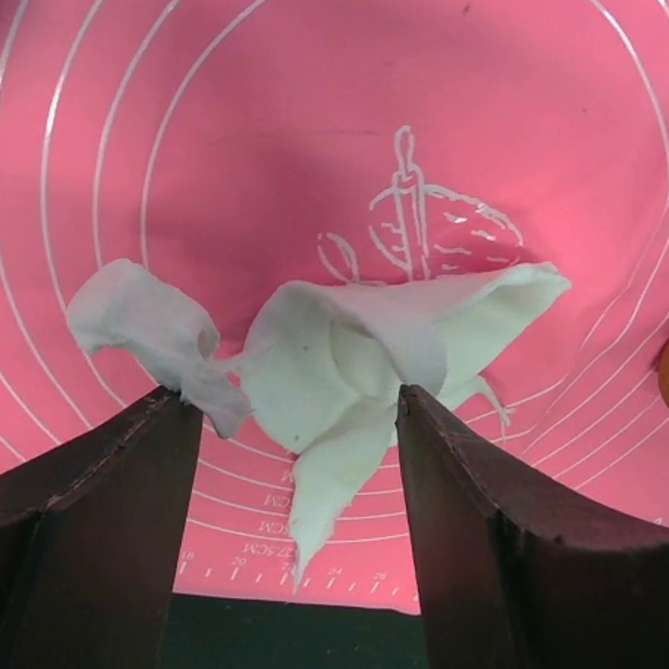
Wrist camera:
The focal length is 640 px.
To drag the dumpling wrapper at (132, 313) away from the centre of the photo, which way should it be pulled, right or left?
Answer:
Left
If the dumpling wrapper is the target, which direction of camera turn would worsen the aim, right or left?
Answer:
Right
